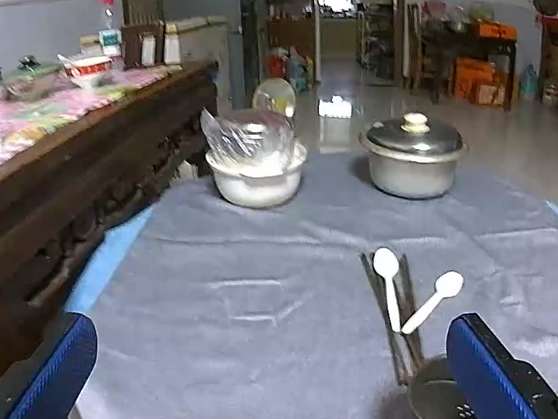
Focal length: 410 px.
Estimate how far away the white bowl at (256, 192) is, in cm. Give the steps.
Actual size ≈ 15.2 cm
Edge pixels: (216, 183), (301, 171)
Apparent size = √((301 − 216)² + (183 − 171)²) = 86 px
Distance from the camera = focal length × actual size ÷ apparent size = 410 × 15.2 ÷ 86 = 72.5 cm
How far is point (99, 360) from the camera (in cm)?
42.2
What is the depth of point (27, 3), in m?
1.53
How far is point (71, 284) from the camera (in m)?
0.56
